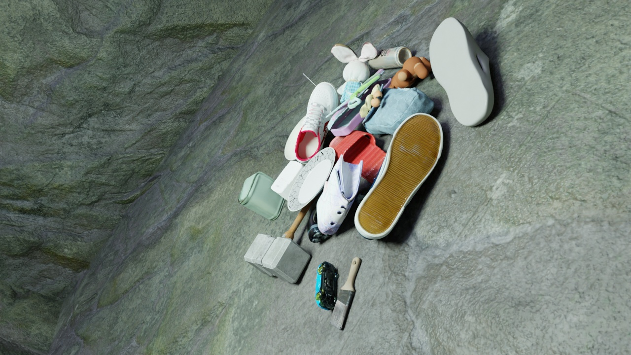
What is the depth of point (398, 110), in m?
0.99
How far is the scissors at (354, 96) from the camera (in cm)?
111.1
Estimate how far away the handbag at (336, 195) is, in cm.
101.3
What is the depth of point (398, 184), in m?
0.88
